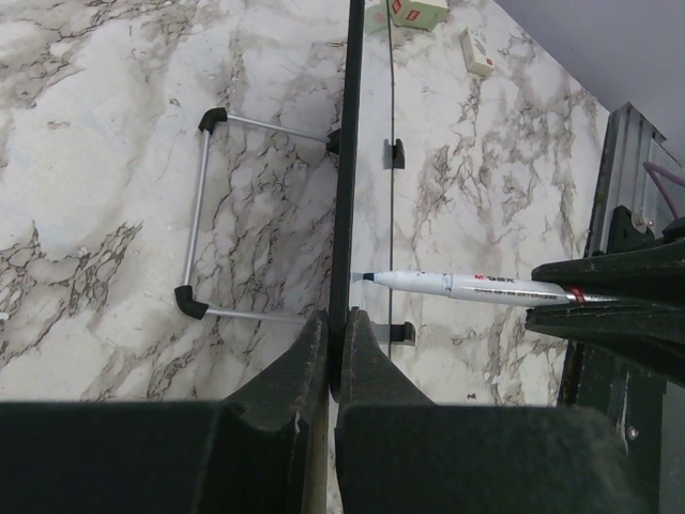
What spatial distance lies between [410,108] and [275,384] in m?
0.427

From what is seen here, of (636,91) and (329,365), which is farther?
(636,91)

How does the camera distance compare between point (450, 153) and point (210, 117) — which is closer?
point (210, 117)

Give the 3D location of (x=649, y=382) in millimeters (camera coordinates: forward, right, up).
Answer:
(485, 335, -137)

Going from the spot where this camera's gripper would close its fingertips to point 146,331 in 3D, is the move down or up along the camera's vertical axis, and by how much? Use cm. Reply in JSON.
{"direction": "down", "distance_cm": 2.5}

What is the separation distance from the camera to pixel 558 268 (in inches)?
6.43

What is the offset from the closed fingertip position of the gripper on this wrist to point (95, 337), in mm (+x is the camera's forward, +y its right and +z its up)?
(125, -143, -26)

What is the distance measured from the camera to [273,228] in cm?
35.0

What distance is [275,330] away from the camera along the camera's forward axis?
1.062 ft

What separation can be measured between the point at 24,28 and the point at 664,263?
1.289 feet

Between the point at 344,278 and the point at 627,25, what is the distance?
2.254 ft

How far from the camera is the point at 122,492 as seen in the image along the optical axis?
3.1cm

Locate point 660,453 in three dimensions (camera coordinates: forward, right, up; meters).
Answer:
(0.456, 0.328, -0.202)

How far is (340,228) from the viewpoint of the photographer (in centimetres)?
14.2

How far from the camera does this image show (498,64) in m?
0.572

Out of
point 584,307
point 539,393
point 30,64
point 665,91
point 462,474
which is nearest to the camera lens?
point 462,474

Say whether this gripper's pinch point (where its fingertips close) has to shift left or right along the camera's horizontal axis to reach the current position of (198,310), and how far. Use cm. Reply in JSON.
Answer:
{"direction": "left", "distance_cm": 9.1}

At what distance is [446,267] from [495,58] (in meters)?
0.318

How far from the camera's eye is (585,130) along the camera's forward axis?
619 millimetres

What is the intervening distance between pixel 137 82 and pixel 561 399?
1.469 feet

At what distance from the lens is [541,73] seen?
0.615 m

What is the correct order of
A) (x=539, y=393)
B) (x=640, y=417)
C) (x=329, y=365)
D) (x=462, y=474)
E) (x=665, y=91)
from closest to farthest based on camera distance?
(x=462, y=474) < (x=329, y=365) < (x=539, y=393) < (x=640, y=417) < (x=665, y=91)

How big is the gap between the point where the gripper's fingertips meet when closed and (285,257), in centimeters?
20.3

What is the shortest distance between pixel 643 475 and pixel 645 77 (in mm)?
539

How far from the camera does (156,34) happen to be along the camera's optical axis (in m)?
0.363

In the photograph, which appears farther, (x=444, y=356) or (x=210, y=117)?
(x=444, y=356)

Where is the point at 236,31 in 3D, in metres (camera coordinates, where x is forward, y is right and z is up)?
(0.399, -0.090, 0.192)
